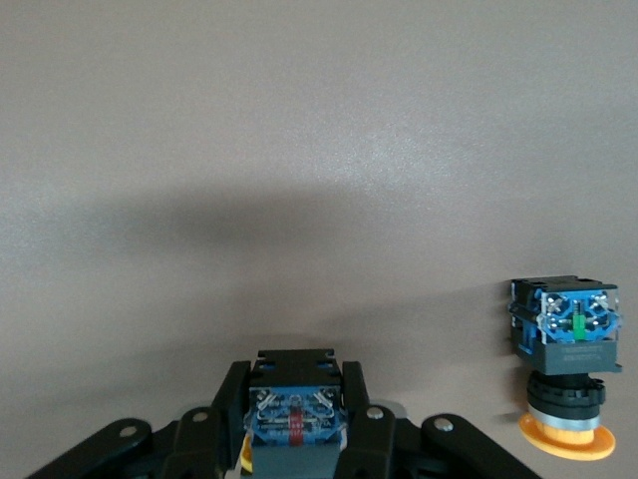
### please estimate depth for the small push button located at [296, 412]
approximately 136mm

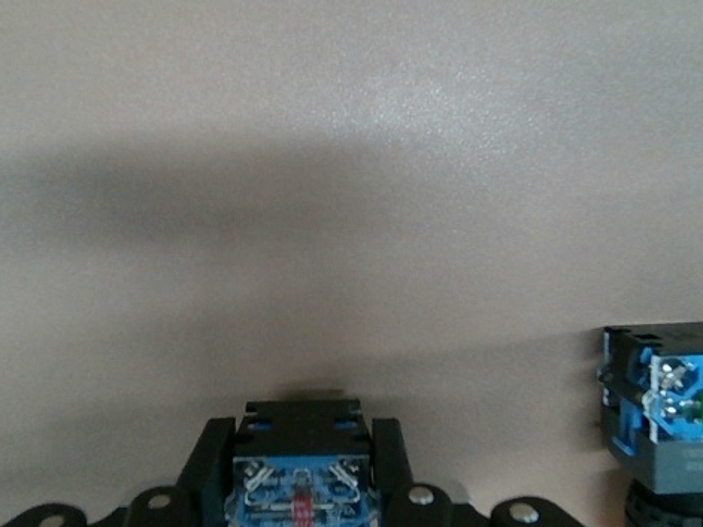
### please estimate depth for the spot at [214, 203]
approximately 161mm

